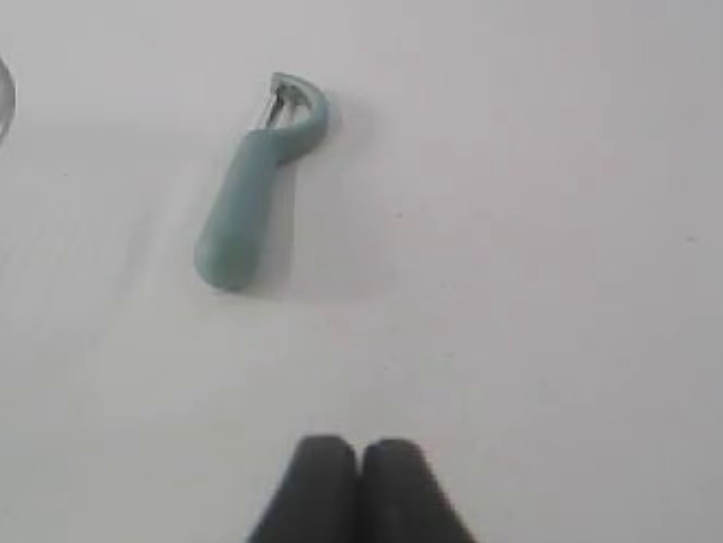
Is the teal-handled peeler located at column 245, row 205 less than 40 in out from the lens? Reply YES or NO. YES
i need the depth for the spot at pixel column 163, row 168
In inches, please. 18.8
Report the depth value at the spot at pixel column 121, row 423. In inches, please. 14.0
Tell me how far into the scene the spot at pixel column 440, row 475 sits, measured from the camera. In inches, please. 13.2
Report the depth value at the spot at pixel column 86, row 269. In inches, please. 16.6
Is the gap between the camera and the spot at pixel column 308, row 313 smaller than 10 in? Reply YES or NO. NO
